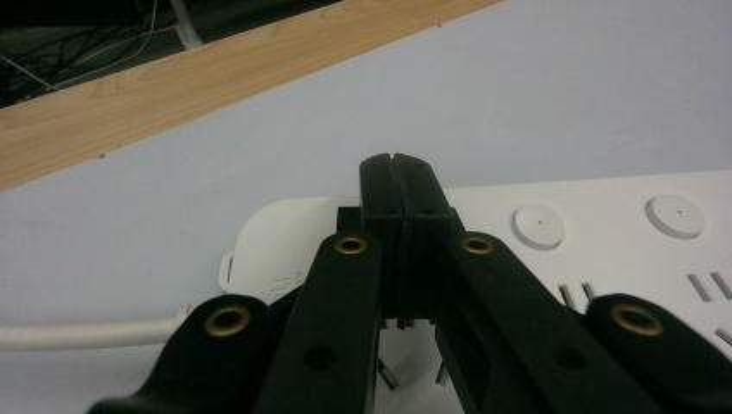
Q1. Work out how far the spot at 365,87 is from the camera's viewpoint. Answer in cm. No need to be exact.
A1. 20

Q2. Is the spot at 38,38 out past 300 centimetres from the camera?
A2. no

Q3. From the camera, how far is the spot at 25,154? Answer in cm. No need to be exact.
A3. 21

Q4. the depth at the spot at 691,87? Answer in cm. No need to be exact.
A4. 20

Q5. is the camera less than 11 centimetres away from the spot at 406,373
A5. yes

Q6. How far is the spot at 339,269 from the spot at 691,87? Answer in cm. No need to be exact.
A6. 24

